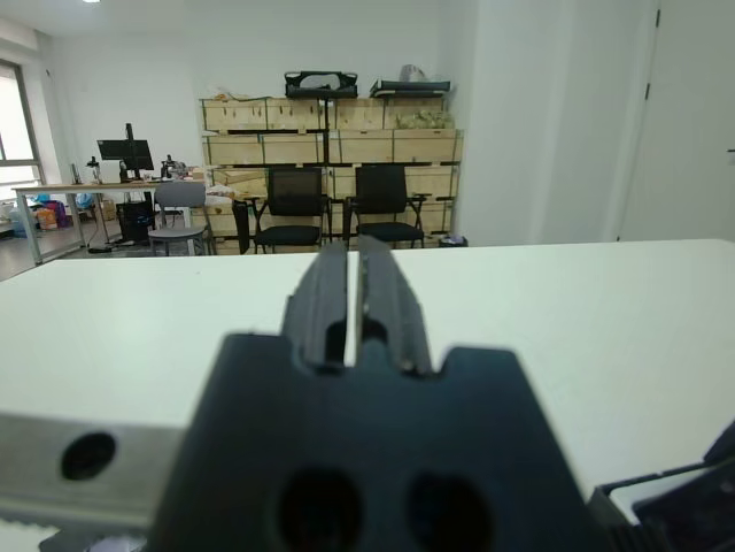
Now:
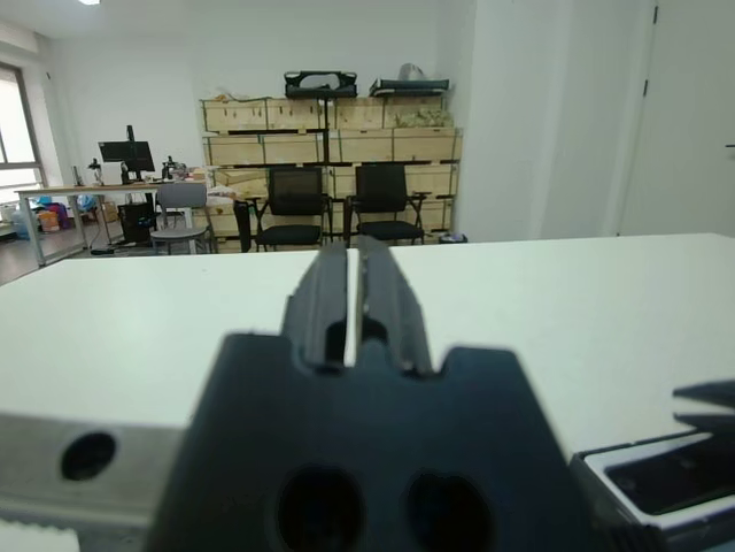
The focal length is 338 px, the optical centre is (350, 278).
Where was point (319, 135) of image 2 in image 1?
[319, 135]
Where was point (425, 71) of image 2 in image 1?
[426, 73]
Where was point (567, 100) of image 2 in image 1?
[568, 103]
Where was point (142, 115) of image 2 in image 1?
[142, 114]
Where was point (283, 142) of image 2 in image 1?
[282, 141]
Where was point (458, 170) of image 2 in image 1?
[459, 172]
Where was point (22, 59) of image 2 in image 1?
[22, 56]
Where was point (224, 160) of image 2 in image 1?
[223, 159]
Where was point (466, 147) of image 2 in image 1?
[467, 149]
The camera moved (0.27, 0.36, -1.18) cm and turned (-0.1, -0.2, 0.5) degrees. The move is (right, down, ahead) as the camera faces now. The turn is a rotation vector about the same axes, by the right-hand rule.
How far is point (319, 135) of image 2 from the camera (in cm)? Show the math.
Match in image 1: (319, 135)
Lens distortion: small
Corrected for the turn = (319, 135) rotated by (0.1, 0.2, -0.5) degrees = (319, 135)
Disparity in x = 319 − 319 = 0 px, too small to triangulate
Depth ≈ 307.8 cm
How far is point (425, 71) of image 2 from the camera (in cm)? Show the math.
Match in image 1: (426, 73)
Lens distortion: small
Corrected for the turn = (426, 73) rotated by (0.1, 0.2, -0.5) degrees = (426, 71)
Disparity in x = 426 − 425 = 1 px, too small to triangulate
Depth ≈ 337.5 cm
